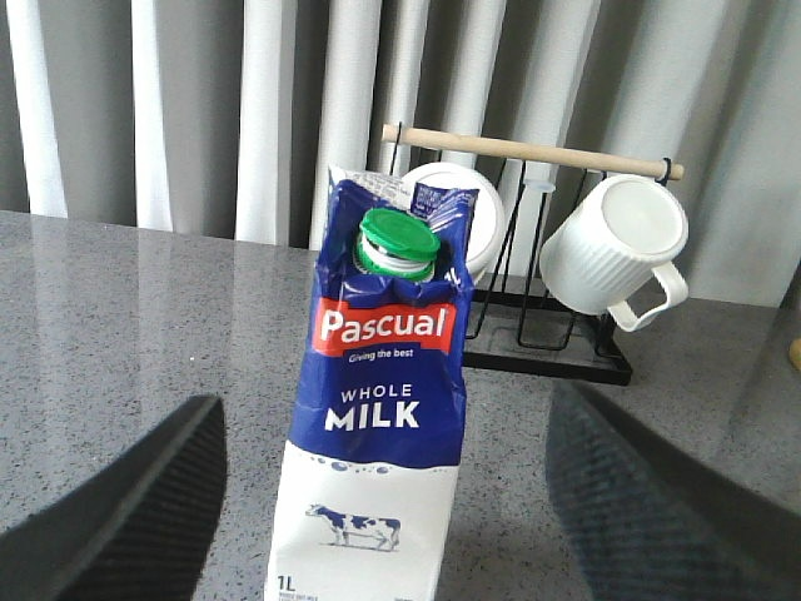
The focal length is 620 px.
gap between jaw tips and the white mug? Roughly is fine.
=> roughly 36 cm
